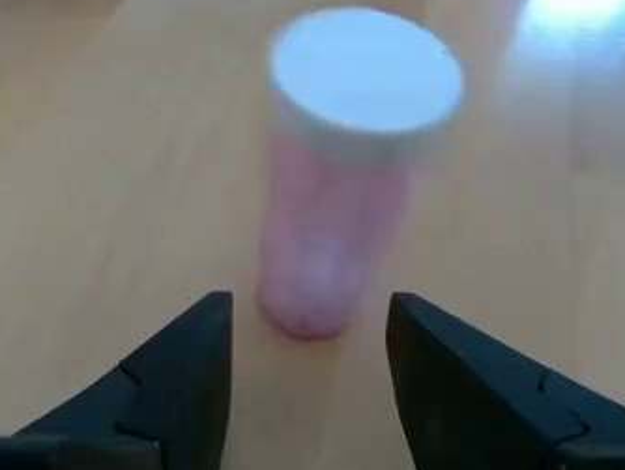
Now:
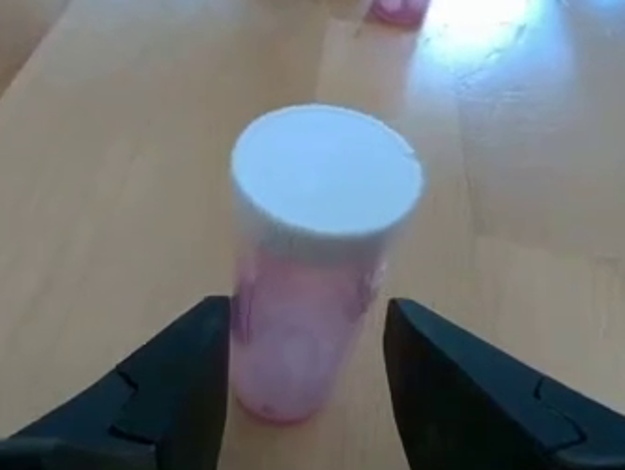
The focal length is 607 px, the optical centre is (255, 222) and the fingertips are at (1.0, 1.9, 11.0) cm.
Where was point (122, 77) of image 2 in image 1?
out of view
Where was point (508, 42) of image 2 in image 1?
out of view
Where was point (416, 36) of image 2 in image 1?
out of view
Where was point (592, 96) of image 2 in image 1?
out of view
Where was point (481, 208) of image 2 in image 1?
[583, 149]
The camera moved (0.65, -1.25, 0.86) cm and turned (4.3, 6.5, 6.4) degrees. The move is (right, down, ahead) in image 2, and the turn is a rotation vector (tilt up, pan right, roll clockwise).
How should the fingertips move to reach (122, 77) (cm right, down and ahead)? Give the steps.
Match in image 1: out of view, so can't triangulate
Estimated depth ≈ 19.4 cm
Right of the camera = (x - centre x) * depth / focal length = (122 - 255) * 19.4 / 607 = -4.3 cm
Down from the camera = (y - centre y) * depth / focal length = (77 - 222) * 19.4 / 607 = -4.6 cm
Offset = (right, down, depth) - fingertips = (-4.3, -4.6, 19.4) - (1.0, 1.9, 11.0) = (-5.3, -6.5, 8.4) cm
Between the fingers? no
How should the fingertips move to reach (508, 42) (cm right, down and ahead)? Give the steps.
Match in image 1: out of view, so can't triangulate
Estimated depth ≈ 22.9 cm
Right of the camera = (x - centre x) * depth / focal length = (508 - 255) * 22.9 / 607 = 9.5 cm
Down from the camera = (y - centre y) * depth / focal length = (42 - 222) * 22.9 / 607 = -6.8 cm
Offset = (right, down, depth) - fingertips = (9.5, -6.8, 22.9) - (1.0, 1.9, 11.0) = (8.5, -8.7, 11.9) cm
Between the fingers? no
